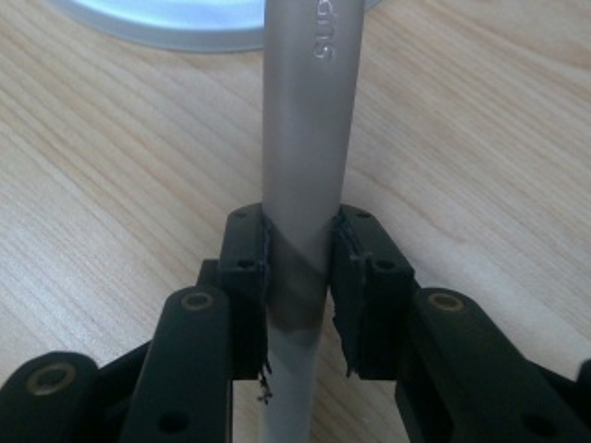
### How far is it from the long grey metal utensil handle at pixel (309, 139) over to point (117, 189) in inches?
3.4 in.

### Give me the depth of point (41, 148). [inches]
5.4 in.

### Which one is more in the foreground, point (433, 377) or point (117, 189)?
Point (433, 377).

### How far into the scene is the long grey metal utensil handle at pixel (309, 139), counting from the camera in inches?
3.1 in.

